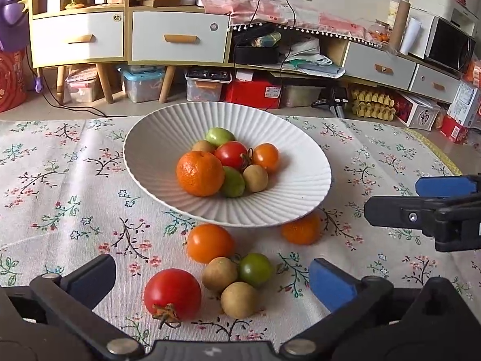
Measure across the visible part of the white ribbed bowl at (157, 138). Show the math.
Real size ≈ 20.3 cm
Edge pixels: (124, 142), (330, 187)
Apparent size = √((330 - 124)² + (187 - 142)²) = 211 px
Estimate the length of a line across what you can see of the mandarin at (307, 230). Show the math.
Real size ≈ 3.5 cm
Edge pixels: (285, 239), (321, 225)
Apparent size = √((321 - 285)² + (239 - 225)²) = 39 px
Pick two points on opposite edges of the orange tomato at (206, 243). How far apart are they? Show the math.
Real size ≈ 3.8 cm
Edge pixels: (186, 243), (235, 243)
Apparent size = 235 - 186 = 49 px
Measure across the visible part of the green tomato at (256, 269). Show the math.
Real size ≈ 2.7 cm
Edge pixels: (239, 261), (271, 277)
Apparent size = √((271 - 239)² + (277 - 261)²) = 36 px
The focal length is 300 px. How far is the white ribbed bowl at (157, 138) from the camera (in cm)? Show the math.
Distance from the camera = focal length · real size / apparent size = 300 · 20.3 / 211 = 28.9 cm
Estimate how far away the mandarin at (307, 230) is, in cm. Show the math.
Distance from the camera = focal length · real size / apparent size = 300 · 3.5 / 39 = 26.9 cm
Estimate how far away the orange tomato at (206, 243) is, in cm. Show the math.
Distance from the camera = focal length · real size / apparent size = 300 · 3.8 / 49 = 23.3 cm
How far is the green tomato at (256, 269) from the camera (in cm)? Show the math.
Distance from the camera = focal length · real size / apparent size = 300 · 2.7 / 36 = 22.5 cm
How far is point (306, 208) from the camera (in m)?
0.247
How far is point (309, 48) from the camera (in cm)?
115.9
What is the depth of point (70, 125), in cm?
38.2
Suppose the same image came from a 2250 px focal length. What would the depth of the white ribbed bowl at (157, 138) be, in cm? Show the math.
Distance from the camera = focal length · real size / apparent size = 2250 · 20.3 / 211 = 216.5 cm
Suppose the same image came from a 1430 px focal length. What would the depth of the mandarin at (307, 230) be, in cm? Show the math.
Distance from the camera = focal length · real size / apparent size = 1430 · 3.5 / 39 = 128.3 cm
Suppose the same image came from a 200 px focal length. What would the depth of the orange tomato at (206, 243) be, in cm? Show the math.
Distance from the camera = focal length · real size / apparent size = 200 · 3.8 / 49 = 15.5 cm
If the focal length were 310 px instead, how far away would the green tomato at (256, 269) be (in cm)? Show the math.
Distance from the camera = focal length · real size / apparent size = 310 · 2.7 / 36 = 23.2 cm
